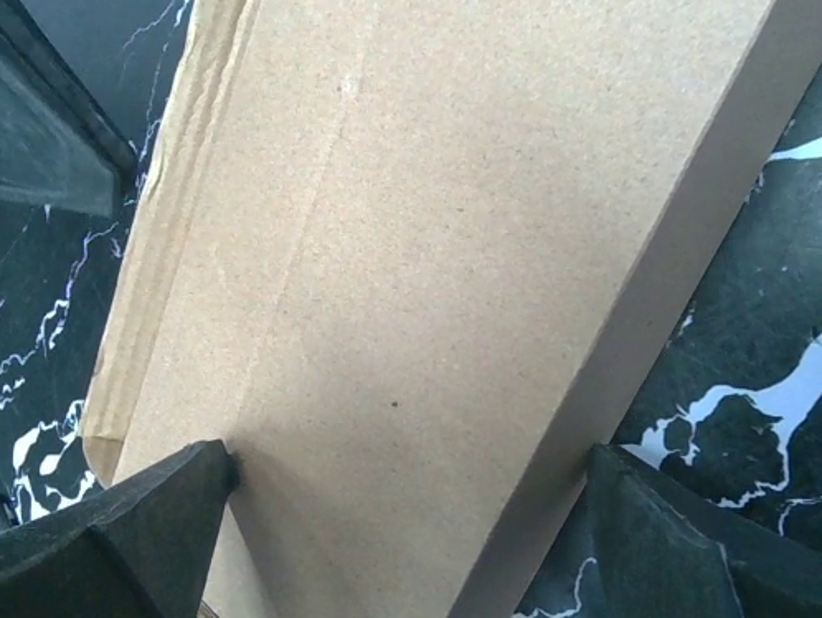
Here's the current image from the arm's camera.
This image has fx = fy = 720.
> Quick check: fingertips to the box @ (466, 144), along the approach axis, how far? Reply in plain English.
Around 0.8 inches to go.
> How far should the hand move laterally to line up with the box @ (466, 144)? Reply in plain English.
Should be 0.5 inches to the right.
